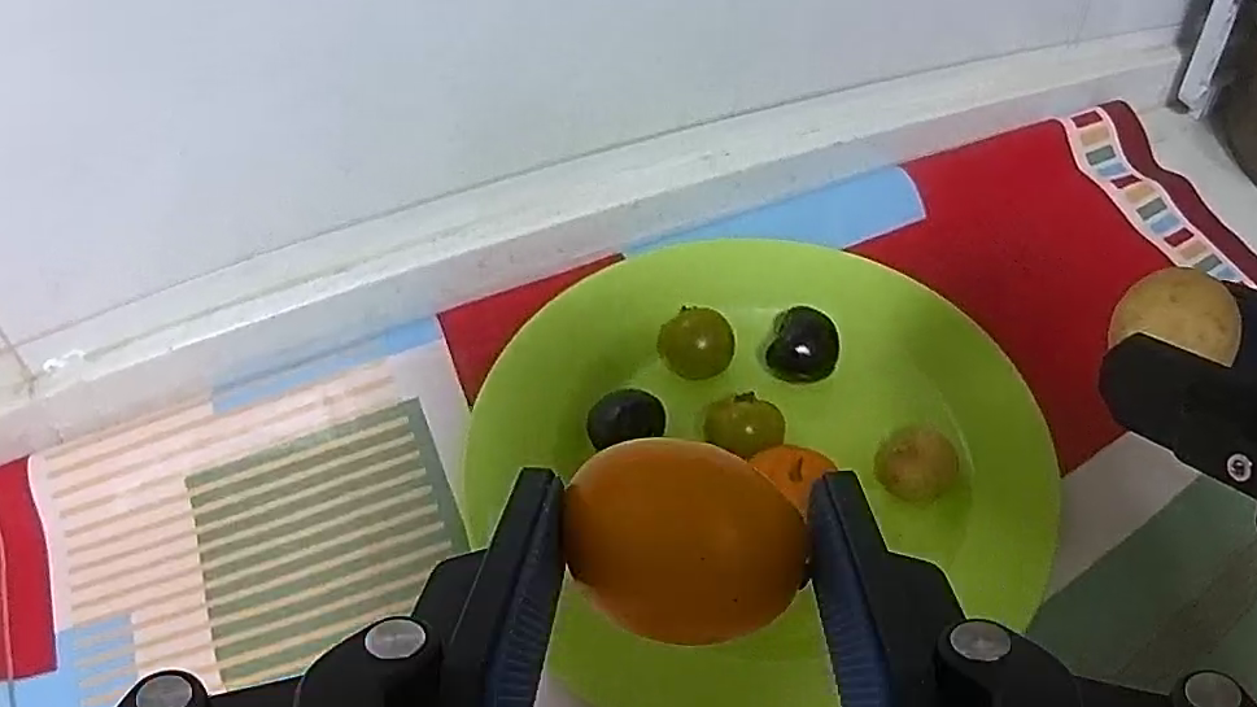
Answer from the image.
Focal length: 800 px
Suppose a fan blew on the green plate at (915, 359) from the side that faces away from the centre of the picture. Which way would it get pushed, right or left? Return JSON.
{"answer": "left"}
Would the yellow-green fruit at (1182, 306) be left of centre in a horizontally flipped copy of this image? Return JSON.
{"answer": "yes"}
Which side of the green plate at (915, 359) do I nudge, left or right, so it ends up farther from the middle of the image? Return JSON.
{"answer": "left"}
